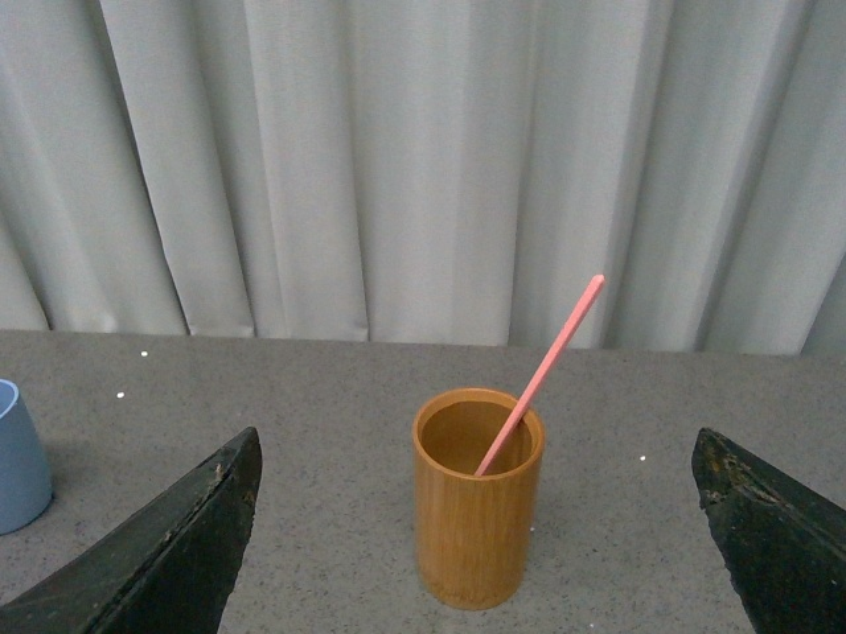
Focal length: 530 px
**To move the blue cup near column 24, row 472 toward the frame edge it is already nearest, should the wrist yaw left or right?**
right

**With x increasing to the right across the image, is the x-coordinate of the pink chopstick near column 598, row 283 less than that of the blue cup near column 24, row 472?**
no

